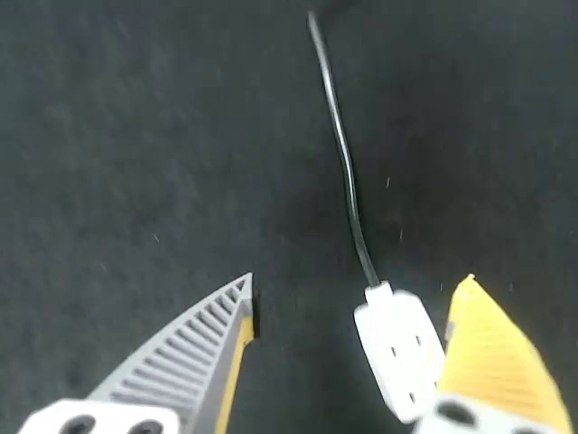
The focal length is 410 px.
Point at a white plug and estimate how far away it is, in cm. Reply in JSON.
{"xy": [400, 341], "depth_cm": 17.7}
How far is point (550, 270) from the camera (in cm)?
20.0
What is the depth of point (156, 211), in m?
0.180
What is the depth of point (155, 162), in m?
0.179
